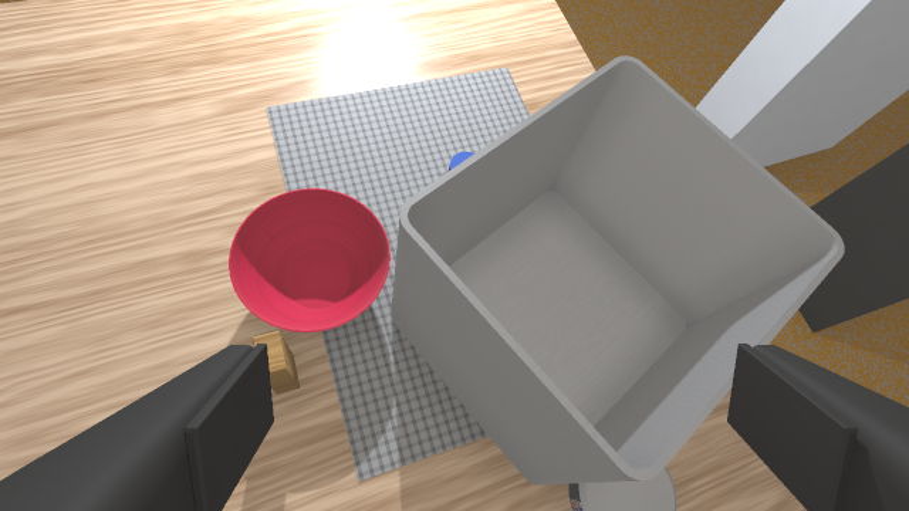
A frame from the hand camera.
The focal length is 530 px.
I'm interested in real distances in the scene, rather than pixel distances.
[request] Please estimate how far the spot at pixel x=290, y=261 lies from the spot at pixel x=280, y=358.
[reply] Approx. 0.136 meters
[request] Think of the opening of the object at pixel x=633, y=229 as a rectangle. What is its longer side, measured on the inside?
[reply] Approx. 0.226 meters
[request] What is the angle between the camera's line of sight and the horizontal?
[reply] Approx. 65°
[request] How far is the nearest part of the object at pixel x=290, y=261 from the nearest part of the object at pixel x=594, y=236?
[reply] Approx. 0.009 meters
